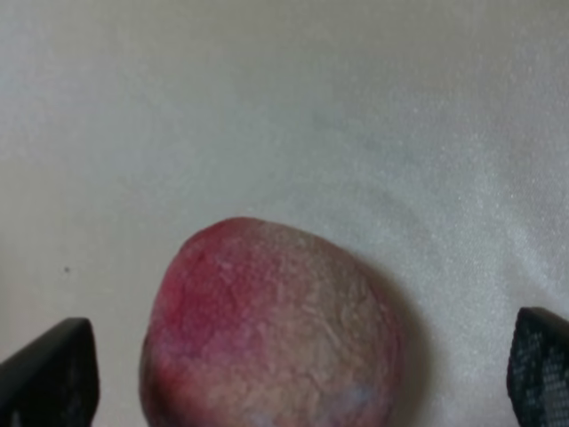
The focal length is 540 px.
Prompt: For my depth test, please say which of the point at (44, 130) and the point at (344, 263) is the farther object.
Response: point at (44, 130)

Prompt: What's the depth of the point at (123, 347) in this frame? I need it in inches.
Response: 7.2

Prompt: What's the distance from my viewpoint to the point at (140, 63)? I need it in inches.
Response: 7.3

Prompt: How far away from the viewer does the point at (203, 332) sit? I need it in inches.
Response: 4.7

Prompt: Please tell me the depth of the point at (531, 213) as seen from the camera. I need it in inches.
Response: 6.8

Prompt: I want to know how far the point at (22, 321) is from the camera. I need it in inches.
Response: 7.3

